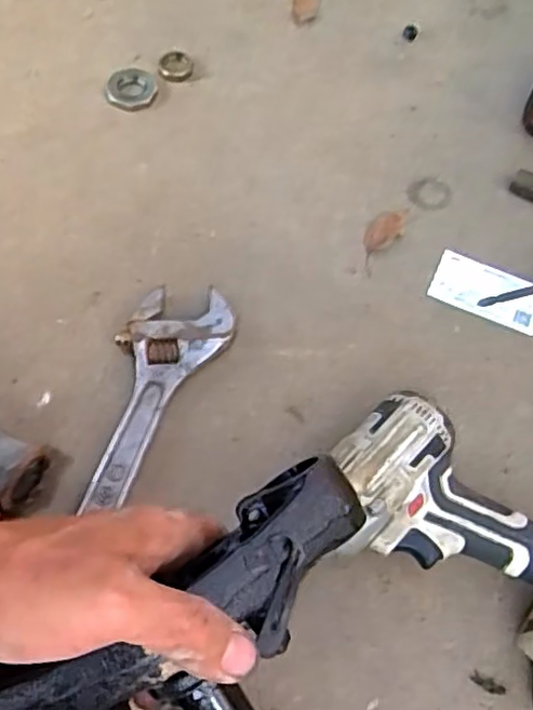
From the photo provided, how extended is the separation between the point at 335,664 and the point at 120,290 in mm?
325

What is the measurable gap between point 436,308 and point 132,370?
24.8 centimetres

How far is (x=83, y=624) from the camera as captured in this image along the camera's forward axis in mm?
235

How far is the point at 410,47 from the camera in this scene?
698 mm

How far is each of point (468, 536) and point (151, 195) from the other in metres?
0.383

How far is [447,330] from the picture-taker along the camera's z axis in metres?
0.557

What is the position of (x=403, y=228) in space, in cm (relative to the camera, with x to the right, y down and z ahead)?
(11.6, -10.6, 59.7)

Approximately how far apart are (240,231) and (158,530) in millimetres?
363

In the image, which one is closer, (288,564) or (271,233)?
(288,564)

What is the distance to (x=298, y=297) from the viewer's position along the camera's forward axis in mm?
563

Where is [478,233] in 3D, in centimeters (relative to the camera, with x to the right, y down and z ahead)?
(18.1, -10.3, 60.7)

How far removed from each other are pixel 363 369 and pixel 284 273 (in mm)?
103

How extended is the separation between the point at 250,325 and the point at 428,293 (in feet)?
0.492

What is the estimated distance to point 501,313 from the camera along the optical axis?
0.566m

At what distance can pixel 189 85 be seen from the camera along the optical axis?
26.70 inches

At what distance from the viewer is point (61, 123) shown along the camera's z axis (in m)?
0.650

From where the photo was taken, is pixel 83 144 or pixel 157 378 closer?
pixel 157 378

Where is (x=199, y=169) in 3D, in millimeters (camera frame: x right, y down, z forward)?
(-60, -164, 628)

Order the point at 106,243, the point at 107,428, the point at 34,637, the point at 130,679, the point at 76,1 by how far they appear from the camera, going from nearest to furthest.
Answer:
the point at 34,637 < the point at 130,679 < the point at 107,428 < the point at 106,243 < the point at 76,1

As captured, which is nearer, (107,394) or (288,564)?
(288,564)

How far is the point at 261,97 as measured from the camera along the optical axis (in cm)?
67.5

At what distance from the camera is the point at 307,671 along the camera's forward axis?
432 mm

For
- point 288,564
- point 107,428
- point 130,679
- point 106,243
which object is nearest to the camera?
point 130,679
